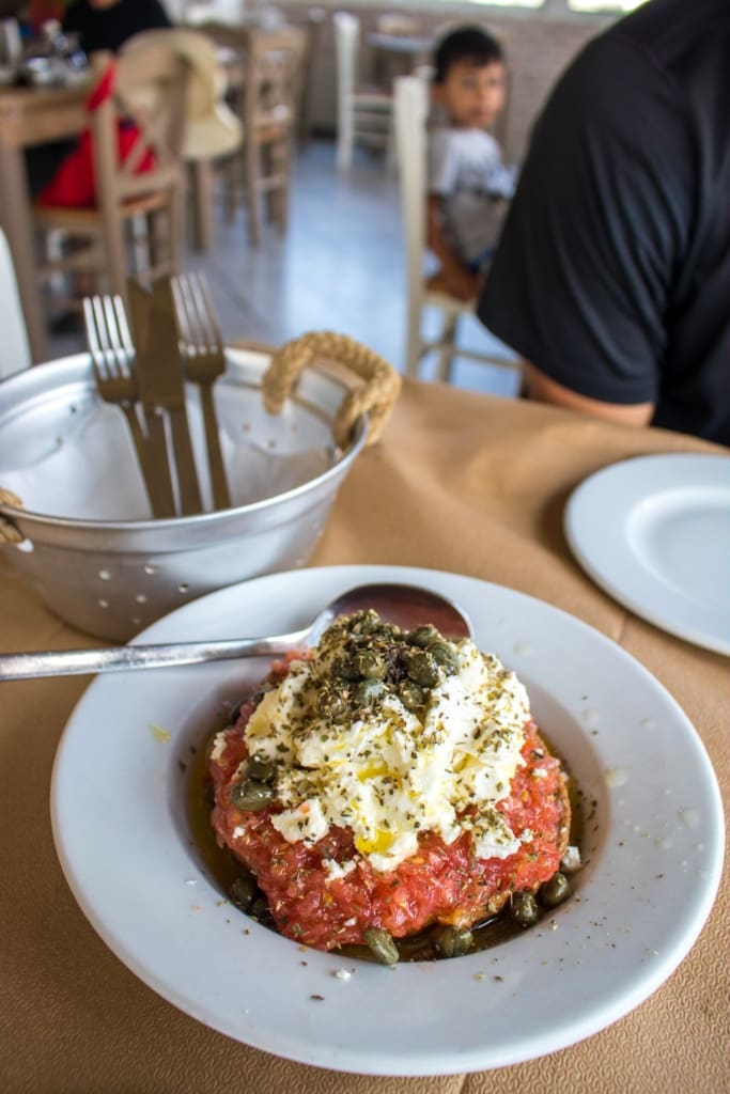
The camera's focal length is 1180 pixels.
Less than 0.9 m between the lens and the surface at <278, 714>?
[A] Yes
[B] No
A
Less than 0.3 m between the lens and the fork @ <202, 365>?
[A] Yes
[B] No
B
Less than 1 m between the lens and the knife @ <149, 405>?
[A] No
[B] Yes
B
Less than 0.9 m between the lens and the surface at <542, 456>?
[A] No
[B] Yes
B
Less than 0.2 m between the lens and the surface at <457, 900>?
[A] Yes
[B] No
B
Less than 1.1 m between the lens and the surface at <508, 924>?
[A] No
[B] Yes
B
